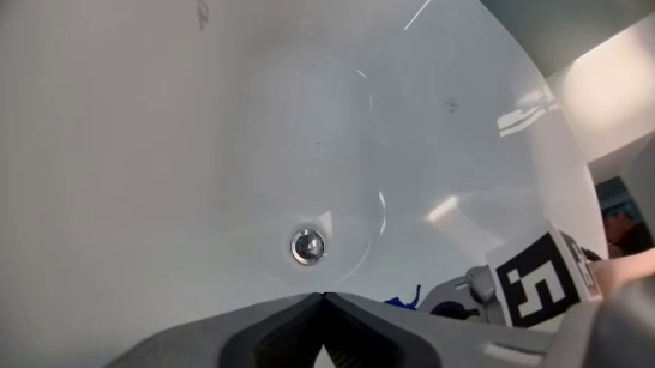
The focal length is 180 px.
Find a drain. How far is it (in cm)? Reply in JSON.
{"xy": [308, 246], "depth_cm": 34.6}
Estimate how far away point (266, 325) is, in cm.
6.4
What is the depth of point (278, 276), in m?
0.31
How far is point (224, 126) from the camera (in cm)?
33.5
